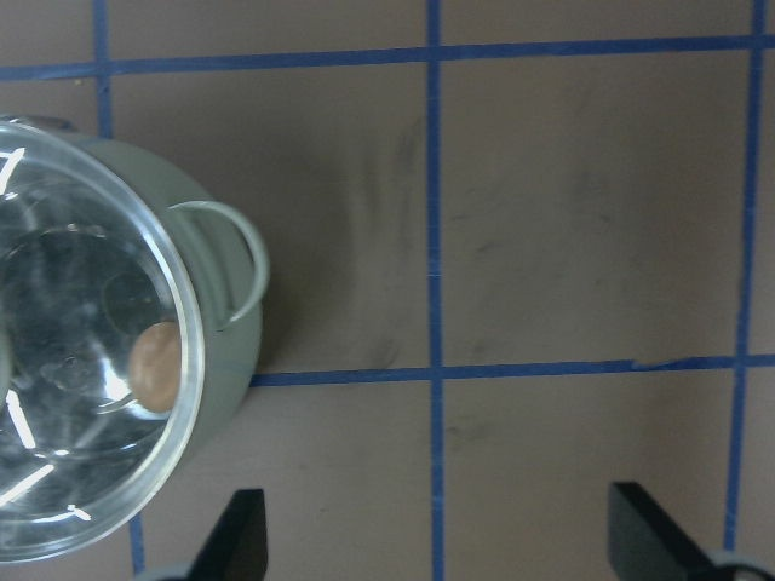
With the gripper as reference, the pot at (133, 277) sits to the left.
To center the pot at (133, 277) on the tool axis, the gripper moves 7 in to the left and 2 in up.
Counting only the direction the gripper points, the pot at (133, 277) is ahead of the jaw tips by 9 in.
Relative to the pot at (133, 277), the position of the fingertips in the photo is lower.
